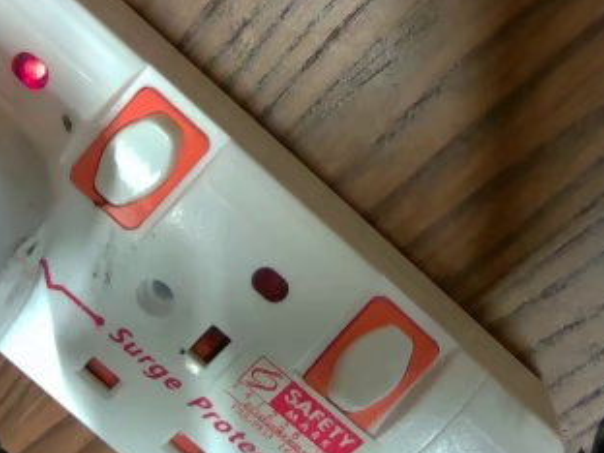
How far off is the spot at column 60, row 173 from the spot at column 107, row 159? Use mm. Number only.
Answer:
9
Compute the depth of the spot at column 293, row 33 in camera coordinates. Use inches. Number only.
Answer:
4.7
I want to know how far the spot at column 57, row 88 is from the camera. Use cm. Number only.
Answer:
10.5
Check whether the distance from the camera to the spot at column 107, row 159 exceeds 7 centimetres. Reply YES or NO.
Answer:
YES
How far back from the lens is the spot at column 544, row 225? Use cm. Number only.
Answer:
12.2
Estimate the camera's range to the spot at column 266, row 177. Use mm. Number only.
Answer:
109
